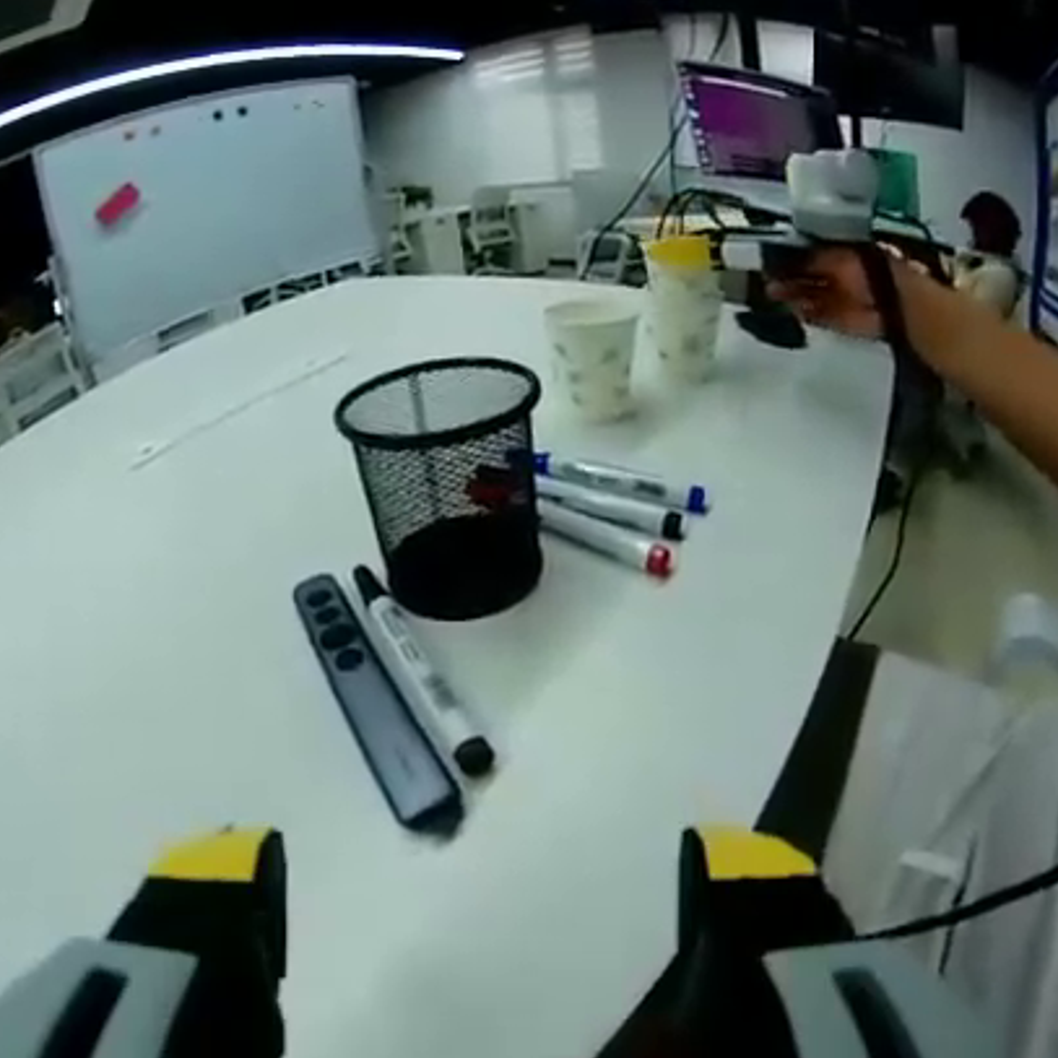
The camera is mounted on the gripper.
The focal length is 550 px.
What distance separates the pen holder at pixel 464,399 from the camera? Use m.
about 0.264 m

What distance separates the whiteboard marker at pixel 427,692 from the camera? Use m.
about 0.211 m

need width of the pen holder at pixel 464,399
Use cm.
about 7.2 cm

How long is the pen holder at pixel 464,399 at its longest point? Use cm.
about 12.6 cm

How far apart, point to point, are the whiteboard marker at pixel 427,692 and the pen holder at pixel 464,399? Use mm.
about 144 mm

